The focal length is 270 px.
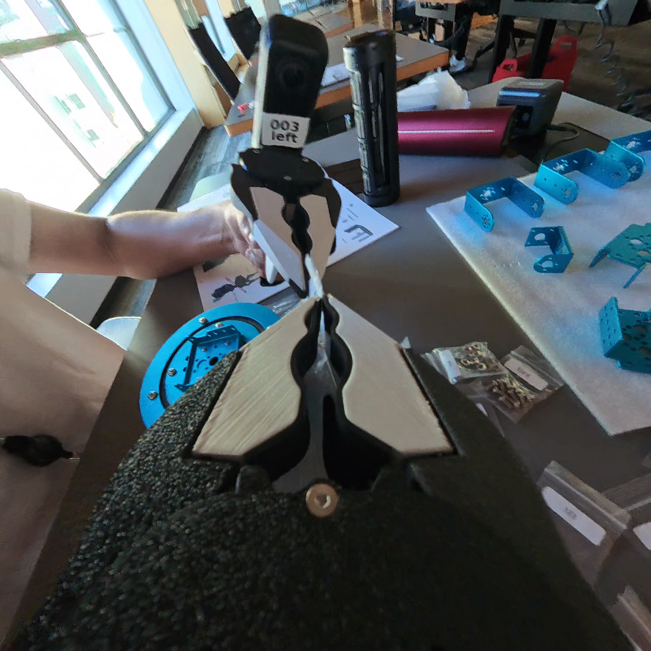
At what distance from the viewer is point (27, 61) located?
1.971 meters

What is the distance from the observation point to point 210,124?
4101 millimetres

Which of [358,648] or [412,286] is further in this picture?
[412,286]

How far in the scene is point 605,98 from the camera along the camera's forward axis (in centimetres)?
188.2

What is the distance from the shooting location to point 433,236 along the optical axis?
0.346 m

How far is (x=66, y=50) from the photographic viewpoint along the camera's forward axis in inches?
91.71

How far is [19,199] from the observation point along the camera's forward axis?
33.6cm

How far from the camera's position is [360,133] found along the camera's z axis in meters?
0.353

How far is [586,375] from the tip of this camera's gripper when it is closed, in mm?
211

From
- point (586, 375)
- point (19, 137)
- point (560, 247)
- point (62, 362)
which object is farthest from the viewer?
point (19, 137)

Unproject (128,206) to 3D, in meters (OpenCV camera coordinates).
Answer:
(-1.599, -0.961, 2.215)

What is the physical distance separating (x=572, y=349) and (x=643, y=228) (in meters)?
0.136

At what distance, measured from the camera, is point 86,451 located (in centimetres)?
27.6

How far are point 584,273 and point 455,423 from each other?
0.291 meters

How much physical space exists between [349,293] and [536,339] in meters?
0.182

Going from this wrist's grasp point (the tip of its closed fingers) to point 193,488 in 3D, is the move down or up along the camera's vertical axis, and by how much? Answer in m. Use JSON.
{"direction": "down", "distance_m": 0.049}

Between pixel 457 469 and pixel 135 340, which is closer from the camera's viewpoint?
pixel 457 469

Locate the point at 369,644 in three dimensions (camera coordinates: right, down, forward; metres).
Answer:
(0.006, 0.043, 0.037)

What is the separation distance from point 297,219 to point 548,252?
0.853ft

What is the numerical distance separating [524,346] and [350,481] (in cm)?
18.3

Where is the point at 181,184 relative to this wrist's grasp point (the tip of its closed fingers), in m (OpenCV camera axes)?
(-1.556, -1.502, 2.796)

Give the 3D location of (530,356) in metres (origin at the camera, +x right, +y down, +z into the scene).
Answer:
(0.171, 0.026, 0.227)

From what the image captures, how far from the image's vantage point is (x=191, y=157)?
3.477 m

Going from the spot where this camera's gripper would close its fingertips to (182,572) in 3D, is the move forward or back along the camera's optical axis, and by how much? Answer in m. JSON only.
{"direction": "back", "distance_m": 0.109}

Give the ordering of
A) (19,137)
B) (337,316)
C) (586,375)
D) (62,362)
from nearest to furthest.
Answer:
(337,316) < (586,375) < (62,362) < (19,137)

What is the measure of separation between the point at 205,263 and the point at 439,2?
2889 millimetres

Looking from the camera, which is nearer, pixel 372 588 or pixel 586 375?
pixel 372 588
